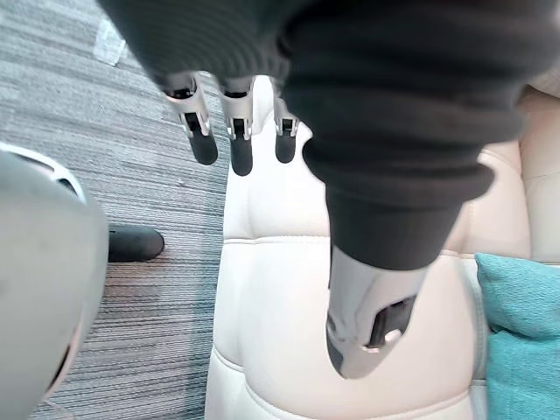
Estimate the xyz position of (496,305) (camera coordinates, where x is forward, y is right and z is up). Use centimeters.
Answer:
(35.0, 27.6, -11.4)

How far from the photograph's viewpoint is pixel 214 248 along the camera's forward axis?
0.59 metres

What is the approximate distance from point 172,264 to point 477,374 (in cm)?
52.9

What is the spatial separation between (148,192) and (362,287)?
1.850 ft

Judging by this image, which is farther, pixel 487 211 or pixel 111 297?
pixel 111 297

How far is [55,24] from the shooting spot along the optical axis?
50.7 centimetres

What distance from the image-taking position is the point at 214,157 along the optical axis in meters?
0.18

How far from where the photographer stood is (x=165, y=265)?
1.788ft

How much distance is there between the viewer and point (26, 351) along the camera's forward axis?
0.17 metres

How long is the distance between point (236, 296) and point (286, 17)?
405 mm

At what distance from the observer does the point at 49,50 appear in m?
0.50

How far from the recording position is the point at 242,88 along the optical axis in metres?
0.13

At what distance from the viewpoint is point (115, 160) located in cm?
52.1

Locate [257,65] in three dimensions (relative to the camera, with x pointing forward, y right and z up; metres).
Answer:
(0.067, -0.007, 0.039)

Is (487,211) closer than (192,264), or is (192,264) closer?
(487,211)

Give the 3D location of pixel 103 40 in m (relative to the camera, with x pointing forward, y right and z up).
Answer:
(0.540, -0.371, 0.361)

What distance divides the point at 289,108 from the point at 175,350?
598mm

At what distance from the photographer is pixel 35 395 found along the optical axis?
0.19 m

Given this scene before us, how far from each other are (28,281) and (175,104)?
0.14 meters

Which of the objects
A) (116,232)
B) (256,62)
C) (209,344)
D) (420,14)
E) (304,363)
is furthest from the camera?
(209,344)

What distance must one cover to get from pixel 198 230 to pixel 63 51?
0.42m

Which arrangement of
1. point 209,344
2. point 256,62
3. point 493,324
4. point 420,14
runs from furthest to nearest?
point 209,344 → point 493,324 → point 256,62 → point 420,14

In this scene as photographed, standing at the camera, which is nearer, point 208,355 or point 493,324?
point 493,324
